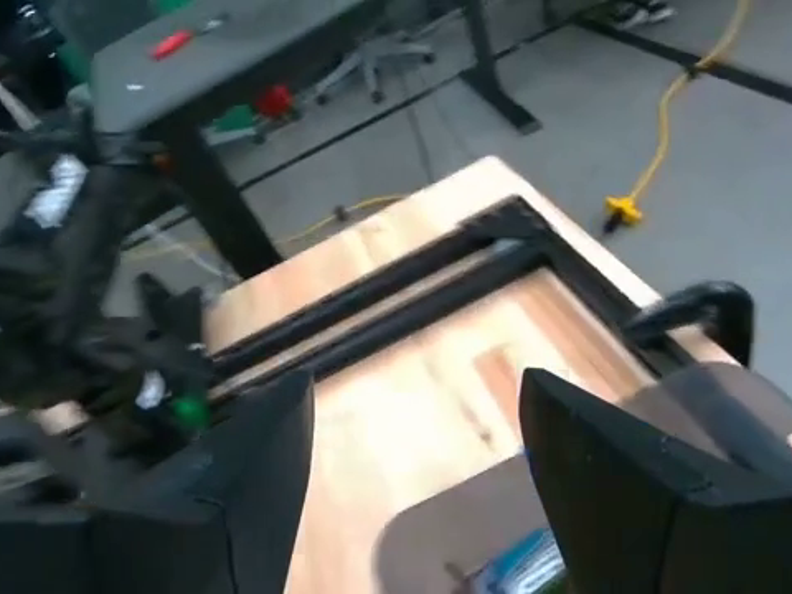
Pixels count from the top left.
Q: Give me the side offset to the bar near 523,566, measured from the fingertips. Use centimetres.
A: 6.8 to the right
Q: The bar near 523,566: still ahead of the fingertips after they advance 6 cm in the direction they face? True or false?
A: true
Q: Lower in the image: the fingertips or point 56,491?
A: point 56,491
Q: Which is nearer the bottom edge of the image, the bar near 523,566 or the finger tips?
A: the bar near 523,566
